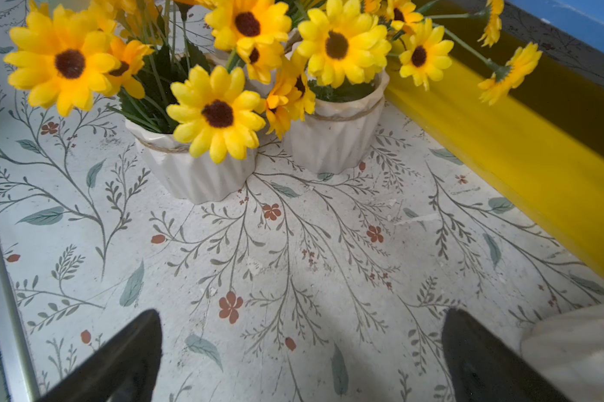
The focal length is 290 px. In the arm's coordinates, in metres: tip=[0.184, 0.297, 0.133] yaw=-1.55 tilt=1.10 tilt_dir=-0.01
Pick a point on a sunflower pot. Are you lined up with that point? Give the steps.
Sunflower pot: at (567, 348)
Spot straight below the gripper: (299, 361)
Offset right in the image: about 0.155 m
Offset up in the image: about 0.005 m
Image right, in the arm's axes = (cos(yaw), sin(yaw)) = (cos(-1.55), sin(-1.55)) = (0.021, -1.000)
Image up, in the arm's axes = (-sin(yaw), cos(yaw)) = (1.000, 0.021)
Move = offset right * image right + offset up * image up = 0.155 * (0.021, -1.000) + 0.005 * (1.000, 0.021) = (0.008, -0.155) m
New position = tip + move = (0.184, 0.297) + (0.008, -0.155) = (0.192, 0.142) m
Distance to move = sqrt(0.008^2 + (-0.155)^2) = 0.155 m
Lined up (within 0.02 m)? 0.155 >= 0.02, so no
